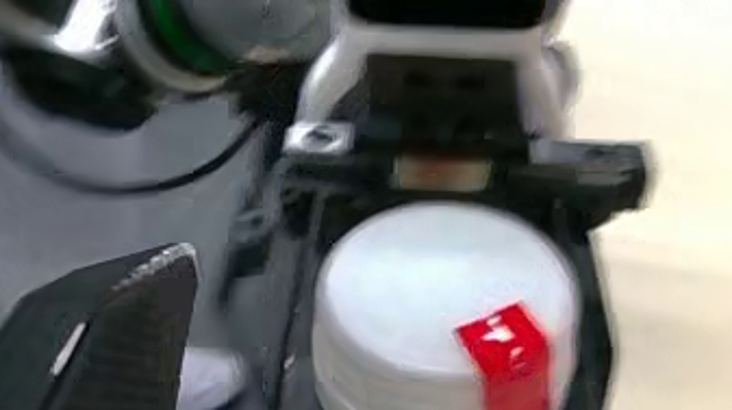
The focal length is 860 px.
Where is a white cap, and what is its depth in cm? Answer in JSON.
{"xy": [424, 272], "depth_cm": 12.1}
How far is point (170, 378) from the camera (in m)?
0.088
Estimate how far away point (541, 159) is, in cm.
17.2
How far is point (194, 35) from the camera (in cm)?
32.9
